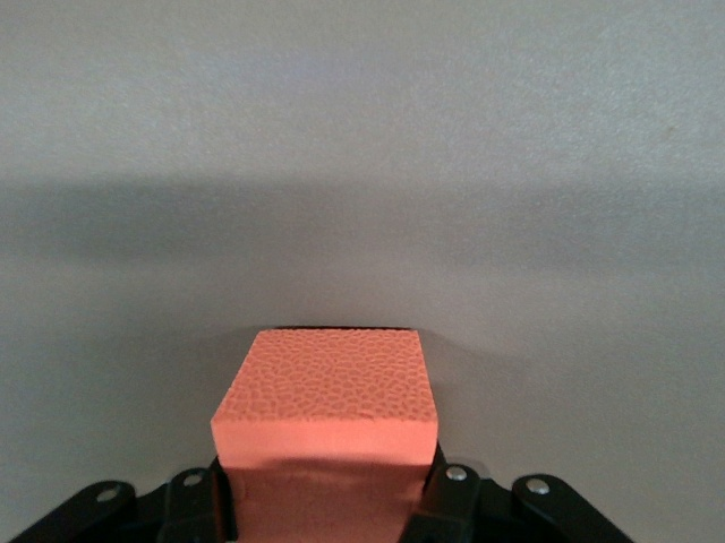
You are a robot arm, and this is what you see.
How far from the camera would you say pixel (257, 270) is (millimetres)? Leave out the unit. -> 171
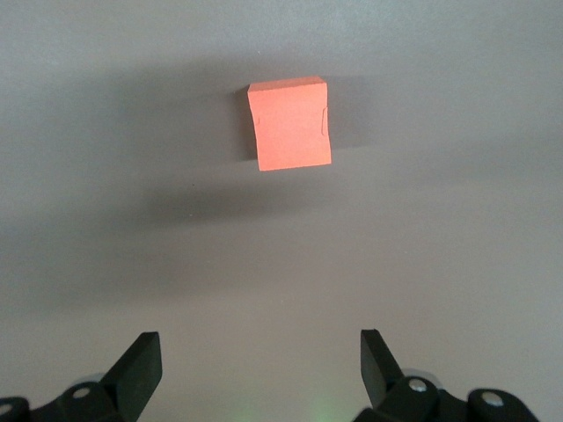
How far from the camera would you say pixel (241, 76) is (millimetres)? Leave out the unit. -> 301
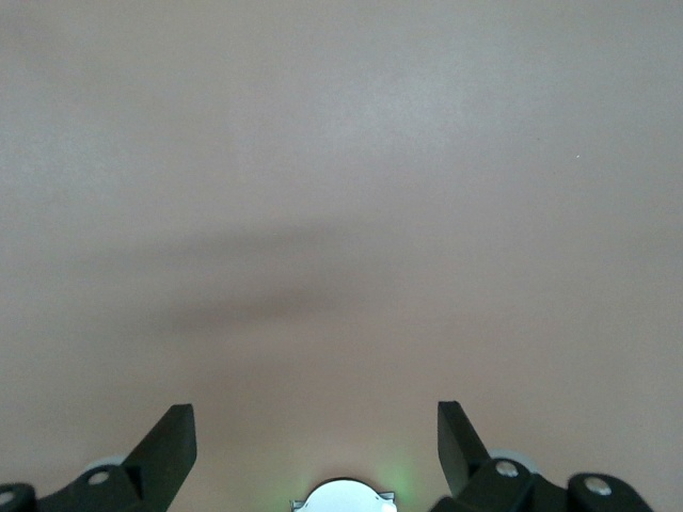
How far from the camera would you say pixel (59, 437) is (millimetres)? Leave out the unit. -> 718
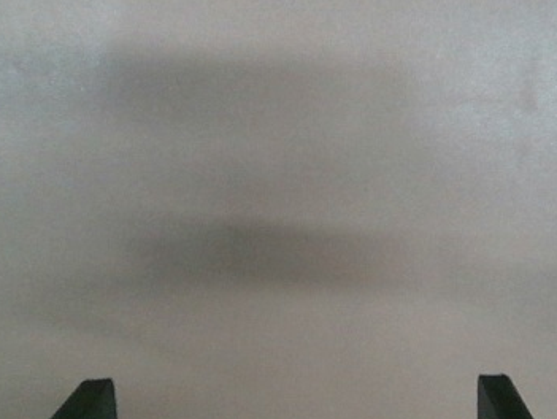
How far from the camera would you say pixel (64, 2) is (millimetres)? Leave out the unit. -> 308
